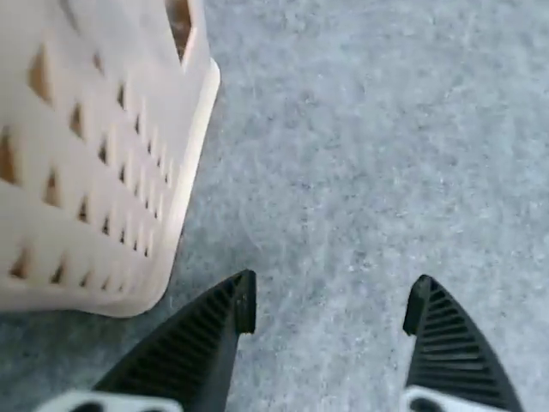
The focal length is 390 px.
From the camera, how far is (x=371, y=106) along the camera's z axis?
210mm

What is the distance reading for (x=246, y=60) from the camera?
210 millimetres

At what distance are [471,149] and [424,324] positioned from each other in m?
0.14

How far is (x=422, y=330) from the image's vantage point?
96mm

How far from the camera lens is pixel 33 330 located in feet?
0.54

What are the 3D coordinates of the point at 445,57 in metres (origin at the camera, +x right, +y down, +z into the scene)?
(0.093, -0.086, 0.223)

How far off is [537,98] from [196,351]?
9.18 inches

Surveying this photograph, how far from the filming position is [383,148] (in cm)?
20.4

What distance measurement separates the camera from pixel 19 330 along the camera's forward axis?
6.50 inches

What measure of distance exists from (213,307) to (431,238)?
0.13 meters

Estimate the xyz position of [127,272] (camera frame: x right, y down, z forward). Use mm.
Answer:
(-55, 23, 137)

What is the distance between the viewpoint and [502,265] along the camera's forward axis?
0.636 ft

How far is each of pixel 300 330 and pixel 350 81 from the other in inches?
5.26

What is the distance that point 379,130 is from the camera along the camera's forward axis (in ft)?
0.68

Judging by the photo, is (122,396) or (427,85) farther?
(427,85)

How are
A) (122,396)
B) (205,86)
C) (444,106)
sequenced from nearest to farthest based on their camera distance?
(122,396), (205,86), (444,106)

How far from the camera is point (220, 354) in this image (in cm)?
9.2

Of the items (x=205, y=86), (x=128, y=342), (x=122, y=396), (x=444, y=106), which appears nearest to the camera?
(x=122, y=396)

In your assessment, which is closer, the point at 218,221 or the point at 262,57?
the point at 218,221

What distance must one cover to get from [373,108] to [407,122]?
0.065 feet

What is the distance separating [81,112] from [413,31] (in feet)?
0.65

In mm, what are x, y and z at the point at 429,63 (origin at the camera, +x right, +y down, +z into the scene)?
(83, -81, 221)

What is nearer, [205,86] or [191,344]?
[191,344]
